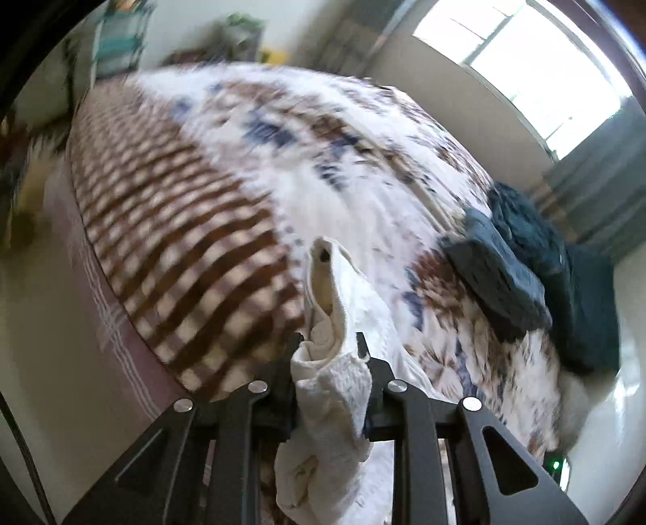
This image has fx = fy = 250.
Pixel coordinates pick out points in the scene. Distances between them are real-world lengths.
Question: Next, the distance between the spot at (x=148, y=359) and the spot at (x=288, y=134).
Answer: Roughly 17.2 in.

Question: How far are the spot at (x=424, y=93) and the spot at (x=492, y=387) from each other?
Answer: Roughly 74.2 in.

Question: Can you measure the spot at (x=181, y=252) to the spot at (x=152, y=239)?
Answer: Roughly 1.5 in.

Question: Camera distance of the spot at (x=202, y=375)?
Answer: Roughly 7.4 in.

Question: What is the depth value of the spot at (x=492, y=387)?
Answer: Roughly 15.0 in.

